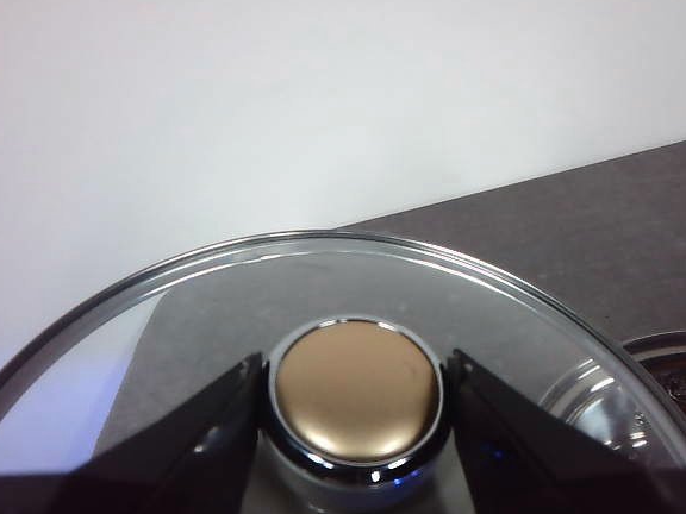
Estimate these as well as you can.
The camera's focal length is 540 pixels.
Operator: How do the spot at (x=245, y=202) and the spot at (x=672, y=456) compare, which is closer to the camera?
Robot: the spot at (x=672, y=456)
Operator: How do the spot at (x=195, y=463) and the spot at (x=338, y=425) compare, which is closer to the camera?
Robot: the spot at (x=195, y=463)
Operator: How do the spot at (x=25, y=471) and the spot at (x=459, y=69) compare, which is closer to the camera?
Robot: the spot at (x=25, y=471)
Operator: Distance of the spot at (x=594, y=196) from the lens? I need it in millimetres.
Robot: 738 millimeters
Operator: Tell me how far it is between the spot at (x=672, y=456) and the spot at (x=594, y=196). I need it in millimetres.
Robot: 639 millimeters
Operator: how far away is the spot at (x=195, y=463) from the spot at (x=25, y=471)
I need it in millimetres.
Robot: 122 millimeters
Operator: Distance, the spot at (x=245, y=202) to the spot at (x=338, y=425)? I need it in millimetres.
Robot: 728 millimeters
